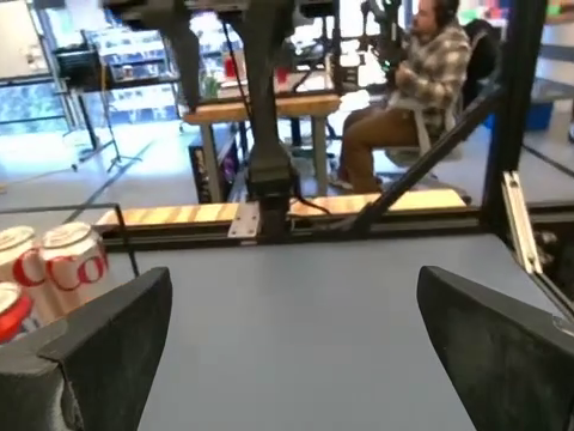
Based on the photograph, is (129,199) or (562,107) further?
(562,107)

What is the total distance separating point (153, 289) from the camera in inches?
3.47

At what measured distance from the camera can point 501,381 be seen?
78 mm

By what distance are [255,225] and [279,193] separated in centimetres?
12.9

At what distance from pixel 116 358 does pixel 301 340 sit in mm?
463

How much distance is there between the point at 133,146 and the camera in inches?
170.50

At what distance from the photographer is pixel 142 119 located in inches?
169.61

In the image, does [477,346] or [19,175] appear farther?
[19,175]

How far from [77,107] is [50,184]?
3.635 ft

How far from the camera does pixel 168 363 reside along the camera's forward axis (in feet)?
1.577

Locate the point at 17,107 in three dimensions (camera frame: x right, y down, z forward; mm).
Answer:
(-2964, -1191, 4025)

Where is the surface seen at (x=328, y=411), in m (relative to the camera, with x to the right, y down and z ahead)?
(0.043, 0.210, 0.415)

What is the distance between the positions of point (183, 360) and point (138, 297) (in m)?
0.446

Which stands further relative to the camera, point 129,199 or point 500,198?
point 129,199

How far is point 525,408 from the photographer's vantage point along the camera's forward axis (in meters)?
0.072

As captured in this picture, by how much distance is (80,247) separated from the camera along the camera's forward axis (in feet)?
1.331

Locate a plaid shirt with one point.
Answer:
(426, 73)

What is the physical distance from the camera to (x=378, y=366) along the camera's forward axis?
0.466 meters
